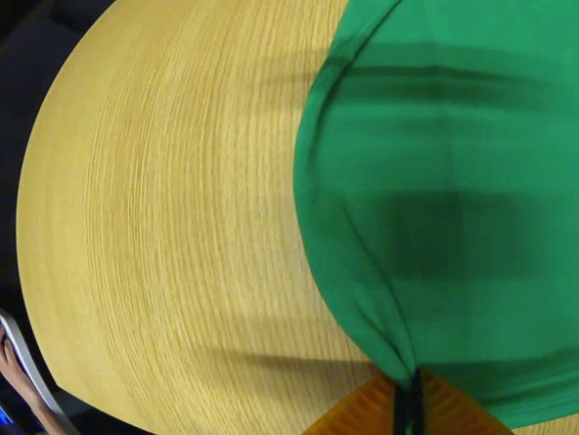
What's the camera's distance to the point at (535, 122)?

4.2in.

Please determine how far apart the point at (527, 154) and the point at (214, 147) are.

6.1in.

i need the depth for the point at (298, 149)

5.6in.

Say how far the point at (575, 306) is from the point at (298, 149).

6.4in.

Quick one: depth of the point at (570, 148)?

4.0in.

Range to the point at (214, 147)?

6.3in.

How much distance lies between the point at (323, 179) and the point at (570, 148), point to point?

4.8in.

Can you tell how far the point at (575, 306) is from the camera?

3.9in.

